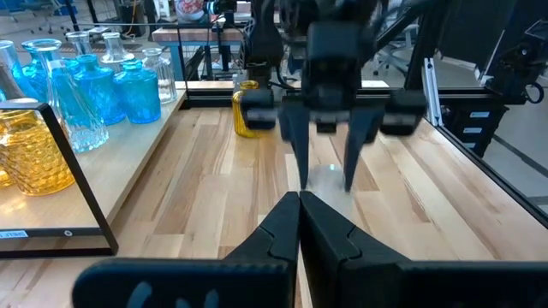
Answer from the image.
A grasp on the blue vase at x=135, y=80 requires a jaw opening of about 6.3 cm.
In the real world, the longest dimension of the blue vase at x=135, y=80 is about 10.7 cm.
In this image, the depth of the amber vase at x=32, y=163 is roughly 30.8 cm.
